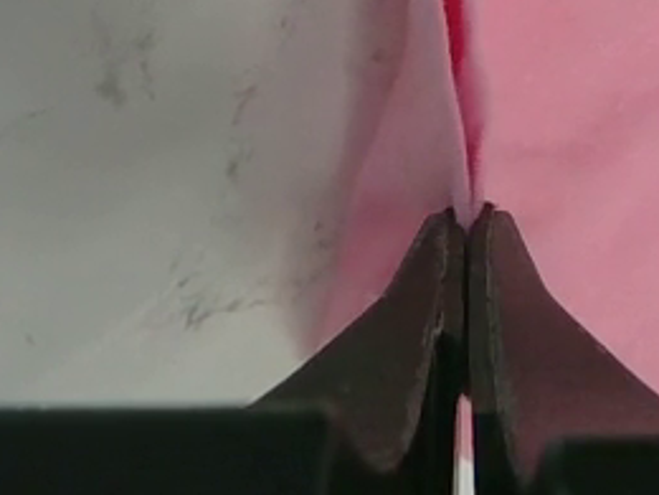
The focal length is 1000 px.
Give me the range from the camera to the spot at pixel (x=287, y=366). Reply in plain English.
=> The depth of the spot at pixel (x=287, y=366) is 0.178 meters.
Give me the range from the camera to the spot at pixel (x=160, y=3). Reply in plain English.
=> The depth of the spot at pixel (x=160, y=3) is 0.152 meters.
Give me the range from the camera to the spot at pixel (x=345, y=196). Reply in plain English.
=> The depth of the spot at pixel (x=345, y=196) is 0.175 meters.
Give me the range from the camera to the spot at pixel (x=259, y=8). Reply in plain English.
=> The depth of the spot at pixel (x=259, y=8) is 0.159 meters.
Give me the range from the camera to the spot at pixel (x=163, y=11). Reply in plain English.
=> The depth of the spot at pixel (x=163, y=11) is 0.152 meters.
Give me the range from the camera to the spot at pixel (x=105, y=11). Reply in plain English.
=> The depth of the spot at pixel (x=105, y=11) is 0.149 meters.
